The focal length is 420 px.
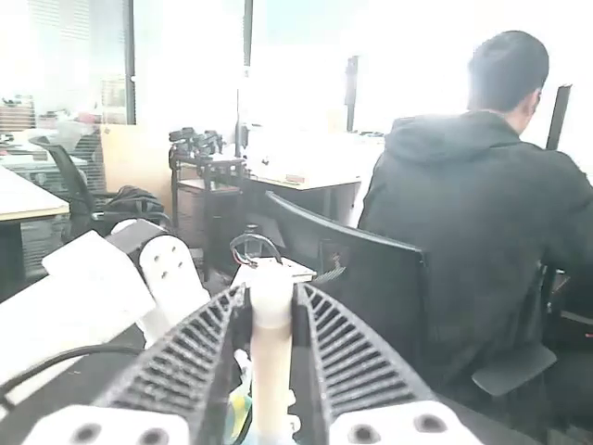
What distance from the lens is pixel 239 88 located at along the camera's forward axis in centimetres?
329.9

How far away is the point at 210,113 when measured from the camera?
323.4cm

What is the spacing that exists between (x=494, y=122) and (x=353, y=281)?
1.327 ft

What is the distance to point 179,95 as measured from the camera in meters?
3.077

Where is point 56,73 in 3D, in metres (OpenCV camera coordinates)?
(-1.459, -0.890, 2.627)

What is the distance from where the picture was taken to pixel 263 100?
3.355 m

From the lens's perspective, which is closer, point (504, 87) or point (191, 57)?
point (504, 87)

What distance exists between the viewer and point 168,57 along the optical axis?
2981mm

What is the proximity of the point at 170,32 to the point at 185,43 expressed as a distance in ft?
0.413

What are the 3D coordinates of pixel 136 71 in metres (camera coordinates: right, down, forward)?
(-1.056, -0.988, 2.881)

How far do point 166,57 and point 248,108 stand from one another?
0.742 m

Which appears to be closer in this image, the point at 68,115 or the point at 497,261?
the point at 497,261

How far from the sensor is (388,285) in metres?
0.782

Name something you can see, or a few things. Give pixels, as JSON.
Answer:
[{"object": "white cylinder", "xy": [271, 343]}]

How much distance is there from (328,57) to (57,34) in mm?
1719

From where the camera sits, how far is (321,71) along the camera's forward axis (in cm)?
296.2

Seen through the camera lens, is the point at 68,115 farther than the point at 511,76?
Yes

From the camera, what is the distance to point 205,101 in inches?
125.66
